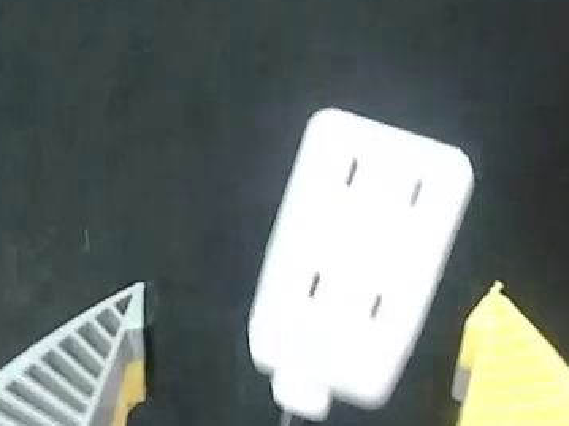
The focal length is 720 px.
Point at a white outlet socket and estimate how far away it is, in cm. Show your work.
Location: (362, 251)
Opposite edges: (305, 417), (397, 129)
Span in the image = √((397 − 305)² + (417 − 129)²) = 302 px
Actual span ≈ 5.8 cm
Depth = focal length × actual span ÷ span in the image = 720 × 5.8 ÷ 302 = 13.8 cm
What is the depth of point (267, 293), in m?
0.131
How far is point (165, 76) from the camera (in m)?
0.145
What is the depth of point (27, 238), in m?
0.150
